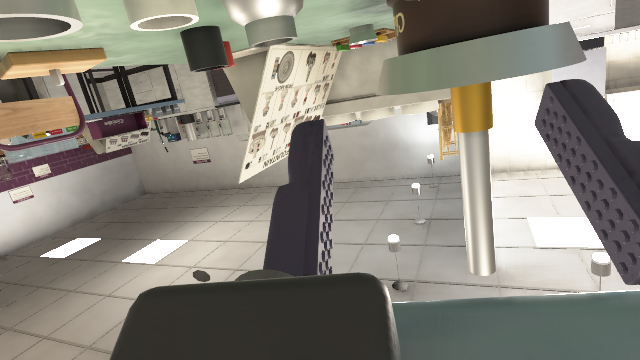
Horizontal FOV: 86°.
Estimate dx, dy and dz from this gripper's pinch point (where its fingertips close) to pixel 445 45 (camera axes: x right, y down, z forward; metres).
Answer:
(0.126, -0.124, 0.238)

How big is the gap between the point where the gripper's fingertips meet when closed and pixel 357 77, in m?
0.96

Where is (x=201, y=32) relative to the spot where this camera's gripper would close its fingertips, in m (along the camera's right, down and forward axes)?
(-0.141, -0.155, 0.280)

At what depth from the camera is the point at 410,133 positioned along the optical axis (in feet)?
16.21

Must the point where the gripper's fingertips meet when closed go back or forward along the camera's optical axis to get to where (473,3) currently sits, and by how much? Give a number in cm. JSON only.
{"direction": "forward", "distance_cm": 21.5}

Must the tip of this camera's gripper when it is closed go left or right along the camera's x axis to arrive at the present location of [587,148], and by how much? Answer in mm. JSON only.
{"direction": "right", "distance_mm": 61}

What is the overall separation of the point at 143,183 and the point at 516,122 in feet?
23.22

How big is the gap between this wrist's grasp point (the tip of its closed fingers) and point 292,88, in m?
0.71

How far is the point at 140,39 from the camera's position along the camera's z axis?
0.40 metres

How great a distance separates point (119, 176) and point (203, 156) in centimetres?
193.5

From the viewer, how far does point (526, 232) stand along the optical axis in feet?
10.12

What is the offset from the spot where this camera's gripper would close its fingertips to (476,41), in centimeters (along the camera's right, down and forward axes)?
(14.4, -11.6, 20.8)

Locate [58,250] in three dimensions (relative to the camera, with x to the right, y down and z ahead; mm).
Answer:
(-3788, 1021, 4994)

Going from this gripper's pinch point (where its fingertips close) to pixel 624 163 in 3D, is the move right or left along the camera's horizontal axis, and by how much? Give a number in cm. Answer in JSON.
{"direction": "right", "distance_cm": 6.4}

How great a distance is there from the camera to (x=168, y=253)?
13.577 ft

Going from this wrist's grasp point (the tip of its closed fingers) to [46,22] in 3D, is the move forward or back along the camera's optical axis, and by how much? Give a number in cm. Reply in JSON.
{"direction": "forward", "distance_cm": 4.1}

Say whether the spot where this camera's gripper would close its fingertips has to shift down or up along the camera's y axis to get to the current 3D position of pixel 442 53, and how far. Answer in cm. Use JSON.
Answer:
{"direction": "up", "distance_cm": 11.0}

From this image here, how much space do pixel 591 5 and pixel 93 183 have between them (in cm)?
779.2

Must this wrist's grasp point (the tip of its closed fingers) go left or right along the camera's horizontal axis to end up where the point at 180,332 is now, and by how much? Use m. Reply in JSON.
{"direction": "left", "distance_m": 0.019}

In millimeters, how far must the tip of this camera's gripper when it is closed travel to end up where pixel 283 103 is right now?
695
